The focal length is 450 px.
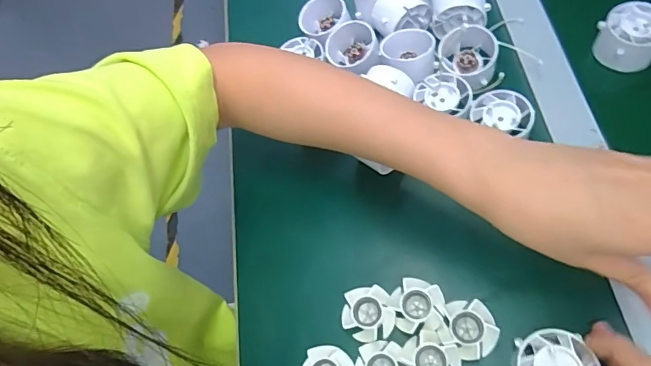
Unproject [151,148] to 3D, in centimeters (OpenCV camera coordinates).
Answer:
(-11.3, -2.2, 29.2)

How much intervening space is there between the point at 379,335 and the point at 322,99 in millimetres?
188

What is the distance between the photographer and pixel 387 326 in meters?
0.350

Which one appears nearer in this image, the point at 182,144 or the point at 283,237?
the point at 182,144

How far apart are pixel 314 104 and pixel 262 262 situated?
0.186m

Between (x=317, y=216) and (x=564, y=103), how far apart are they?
249 millimetres

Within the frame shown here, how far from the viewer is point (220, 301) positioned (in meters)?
0.423

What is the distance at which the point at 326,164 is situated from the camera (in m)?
0.434

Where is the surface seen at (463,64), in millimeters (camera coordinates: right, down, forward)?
(126, -109, 412)

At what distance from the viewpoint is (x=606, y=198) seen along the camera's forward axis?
0.238 metres

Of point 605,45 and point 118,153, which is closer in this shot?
point 118,153

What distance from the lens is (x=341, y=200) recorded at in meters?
0.422

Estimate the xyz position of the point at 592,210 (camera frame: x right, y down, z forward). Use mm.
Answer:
(142, 15, 239)

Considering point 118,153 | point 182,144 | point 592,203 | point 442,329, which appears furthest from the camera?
point 442,329

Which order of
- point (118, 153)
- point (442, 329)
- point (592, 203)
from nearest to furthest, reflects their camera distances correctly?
point (592, 203) → point (118, 153) → point (442, 329)

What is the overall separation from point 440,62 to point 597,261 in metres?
0.235

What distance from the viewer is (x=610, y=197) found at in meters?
0.237

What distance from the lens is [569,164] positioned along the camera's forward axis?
25.2cm

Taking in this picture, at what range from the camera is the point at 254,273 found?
0.431 metres

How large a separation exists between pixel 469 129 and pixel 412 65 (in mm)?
144

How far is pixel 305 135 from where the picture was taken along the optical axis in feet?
1.096

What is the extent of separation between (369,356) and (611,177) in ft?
0.669

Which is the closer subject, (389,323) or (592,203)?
(592,203)
